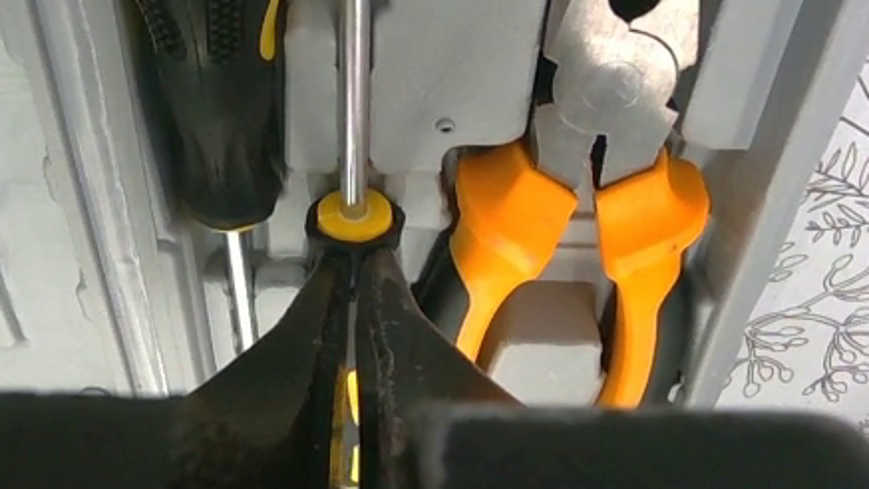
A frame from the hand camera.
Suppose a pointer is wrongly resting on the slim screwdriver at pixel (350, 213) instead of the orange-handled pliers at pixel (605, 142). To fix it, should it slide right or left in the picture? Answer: right
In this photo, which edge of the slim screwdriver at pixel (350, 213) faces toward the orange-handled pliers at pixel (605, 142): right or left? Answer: right
